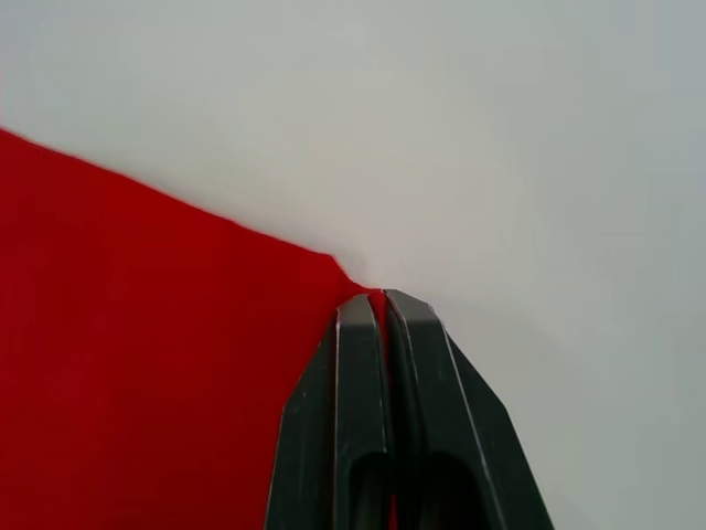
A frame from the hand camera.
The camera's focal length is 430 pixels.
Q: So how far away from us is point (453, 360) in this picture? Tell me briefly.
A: 0.066 meters or so.
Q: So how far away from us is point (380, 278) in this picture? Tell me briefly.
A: 0.108 meters or so.
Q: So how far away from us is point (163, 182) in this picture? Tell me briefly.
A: 0.118 meters or so.
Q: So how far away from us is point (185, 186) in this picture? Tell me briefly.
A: 0.117 meters or so.
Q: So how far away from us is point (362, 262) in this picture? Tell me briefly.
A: 0.109 meters or so.
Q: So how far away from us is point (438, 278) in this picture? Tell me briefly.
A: 0.104 meters or so.
